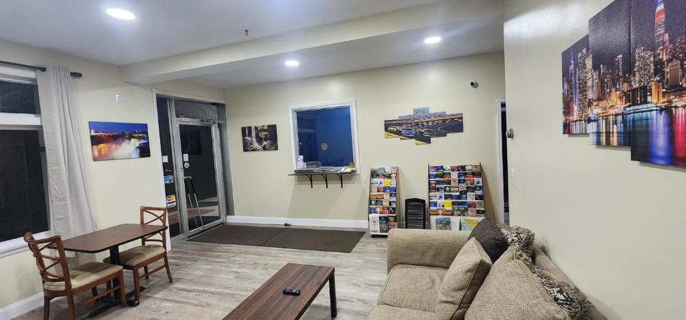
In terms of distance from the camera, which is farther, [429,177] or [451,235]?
[429,177]

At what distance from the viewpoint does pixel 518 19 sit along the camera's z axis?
1.95 m

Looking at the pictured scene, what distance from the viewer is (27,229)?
295 cm

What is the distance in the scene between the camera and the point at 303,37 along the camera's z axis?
113 inches

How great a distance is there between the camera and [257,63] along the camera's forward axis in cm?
329

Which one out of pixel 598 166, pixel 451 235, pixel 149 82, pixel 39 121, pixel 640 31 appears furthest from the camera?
pixel 149 82

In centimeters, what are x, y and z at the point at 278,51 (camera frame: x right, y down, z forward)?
(-67, -113, 298)

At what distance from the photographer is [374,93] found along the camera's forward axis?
4.55m

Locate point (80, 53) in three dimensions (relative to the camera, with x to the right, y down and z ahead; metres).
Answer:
(-2.93, -1.19, 3.19)

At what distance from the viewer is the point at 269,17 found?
99.9 inches

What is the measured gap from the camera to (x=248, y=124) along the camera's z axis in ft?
17.4

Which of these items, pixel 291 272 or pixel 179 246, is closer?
pixel 291 272

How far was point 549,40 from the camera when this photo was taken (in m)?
1.49

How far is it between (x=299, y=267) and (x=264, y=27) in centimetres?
226

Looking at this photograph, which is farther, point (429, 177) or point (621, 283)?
point (429, 177)

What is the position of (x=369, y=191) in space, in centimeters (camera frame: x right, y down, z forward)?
(43, 51, 464)

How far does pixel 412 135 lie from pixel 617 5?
3.52 m

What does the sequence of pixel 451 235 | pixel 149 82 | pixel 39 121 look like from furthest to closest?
pixel 149 82 → pixel 39 121 → pixel 451 235

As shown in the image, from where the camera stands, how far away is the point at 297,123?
16.7 ft

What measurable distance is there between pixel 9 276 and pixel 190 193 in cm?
234

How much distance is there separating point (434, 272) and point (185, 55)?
3.50m

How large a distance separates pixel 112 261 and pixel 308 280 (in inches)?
80.8

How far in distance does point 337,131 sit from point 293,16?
2.46m
